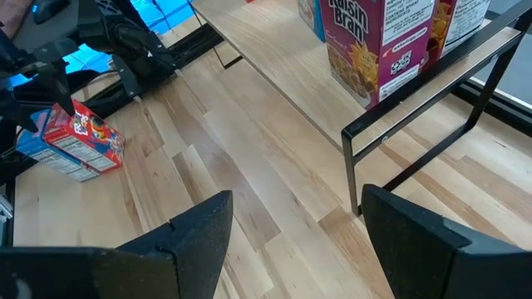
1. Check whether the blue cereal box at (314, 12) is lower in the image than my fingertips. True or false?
False.
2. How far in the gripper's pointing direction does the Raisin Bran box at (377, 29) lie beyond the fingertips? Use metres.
Estimated 0.08 metres.
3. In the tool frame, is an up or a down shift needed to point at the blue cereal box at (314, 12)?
Move the gripper up.
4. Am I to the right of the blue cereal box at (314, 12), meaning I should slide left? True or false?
false
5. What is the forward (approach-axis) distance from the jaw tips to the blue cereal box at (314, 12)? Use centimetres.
Approximately 22 centimetres.
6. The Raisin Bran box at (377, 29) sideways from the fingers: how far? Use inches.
Just about 2 inches to the right.
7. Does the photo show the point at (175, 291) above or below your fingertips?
The point at (175, 291) appears below the fingertips in the photo.
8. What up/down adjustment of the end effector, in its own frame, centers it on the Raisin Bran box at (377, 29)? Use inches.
Move the gripper 3 inches up.
